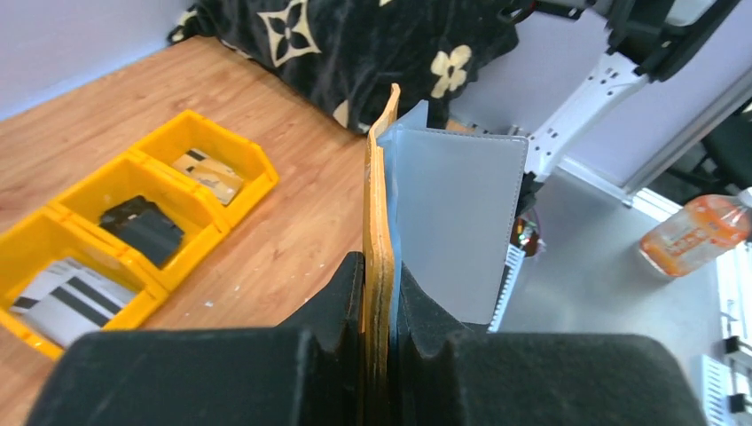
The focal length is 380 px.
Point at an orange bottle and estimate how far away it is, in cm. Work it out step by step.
Position in the image: (708, 226)
Opposite edges: (686, 204), (716, 256)
Span in pixels = sqrt((716 - 686)**2 + (256 - 204)**2) = 60 px
Actual span ~ 10.0 cm
Depth = focal length * actual span / span in pixels = 380 * 10.0 / 60 = 63.3 cm
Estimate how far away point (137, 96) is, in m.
0.707
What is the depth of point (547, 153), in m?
0.570
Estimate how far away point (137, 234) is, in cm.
53.1
